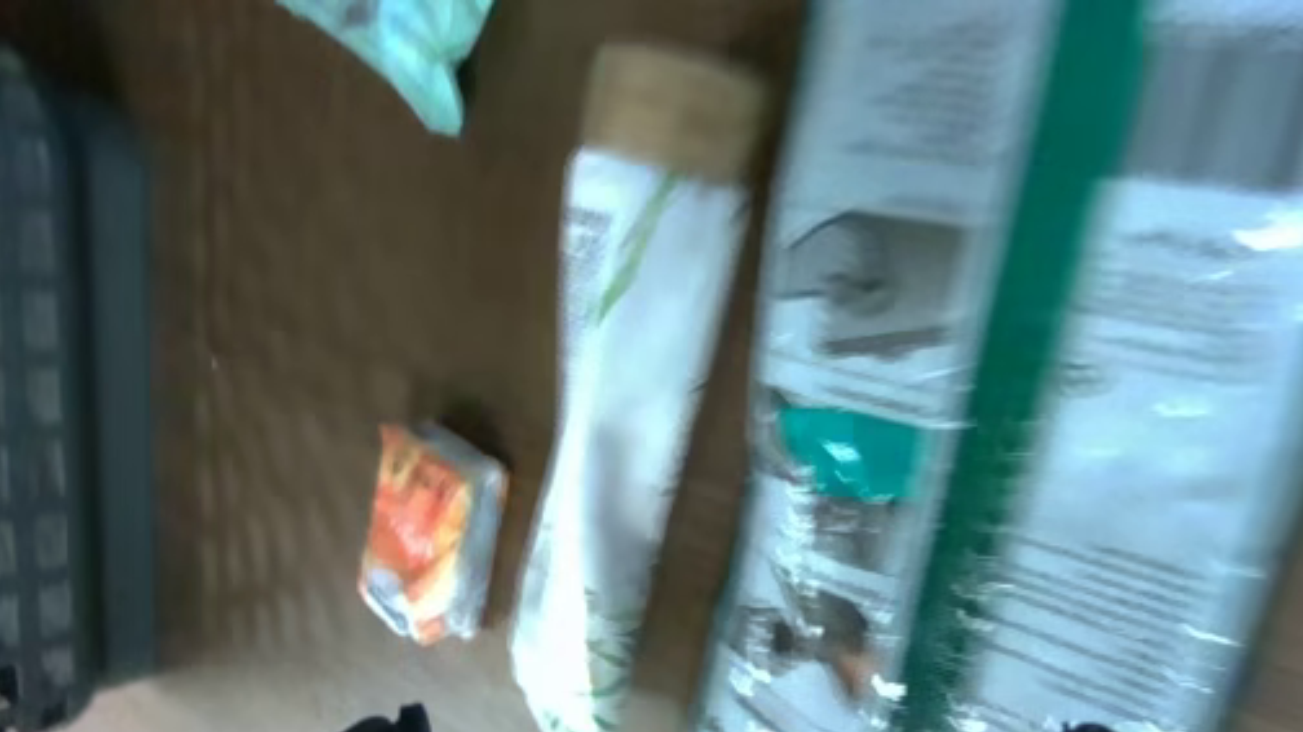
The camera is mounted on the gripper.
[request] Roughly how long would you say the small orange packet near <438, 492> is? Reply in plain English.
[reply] Roughly 7.8 centimeters.
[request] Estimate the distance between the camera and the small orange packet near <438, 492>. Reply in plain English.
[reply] Close to 29.4 centimeters.
